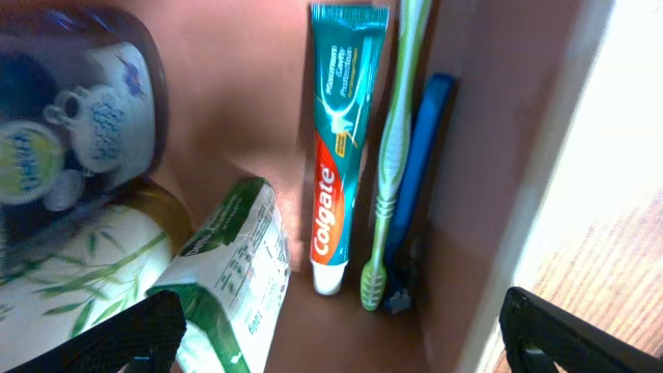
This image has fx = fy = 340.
**Question:** Is the green-and-white packet to the gripper's left or to its right? Tell me briefly.
**Answer:** Left!

**Question:** Estimate how much forward motion is left before the fingertips come level with the green-and-white packet. Tell me briefly.
**Answer:** 29 mm.

**Question:** Can you tell me the distance from the gripper's fingers to the Colgate toothpaste? Tell me briefly.
**Answer:** Estimated at 106 mm.

